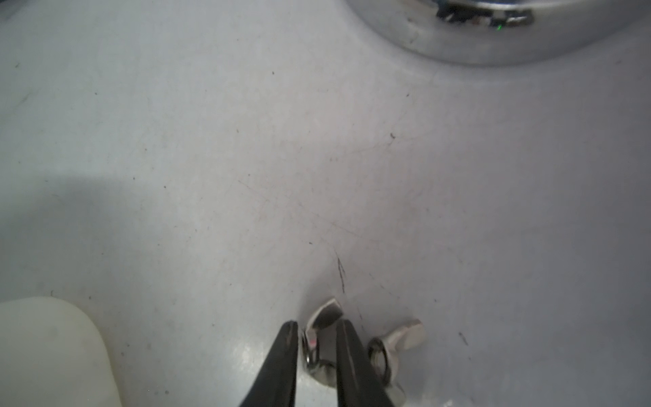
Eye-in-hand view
1. Between point (245, 96) and point (438, 339), what's closest to the camera? Reply in plain English.
Point (245, 96) and point (438, 339) differ in depth, and the closer of them is point (438, 339).
2. Between point (349, 360) and point (196, 273), what's closest to the camera? Reply in plain English.
Point (349, 360) and point (196, 273) differ in depth, and the closer of them is point (349, 360).
3. Between point (60, 115) and point (398, 176), what's closest to the camera? Reply in plain English.
Point (60, 115) and point (398, 176) differ in depth, and the closer of them is point (398, 176).
4. What distance is there between point (438, 339) and point (245, 96)? Reply in plain English.
A straight line from point (438, 339) to point (245, 96) would be 5.2in long.
5. Say the depth of point (172, 100). Reply in plain English.
Relative to the camera, point (172, 100) sits at a depth of 4.8in.
6. Please give distance of point (398, 176) from point (349, 360). Reply in plain English.
distance from point (398, 176) to point (349, 360) is roughly 2.6in
7. distance point (196, 273) and point (172, 100)
Reply in plain English.
Going straight from point (196, 273) to point (172, 100) covers 3.4in.
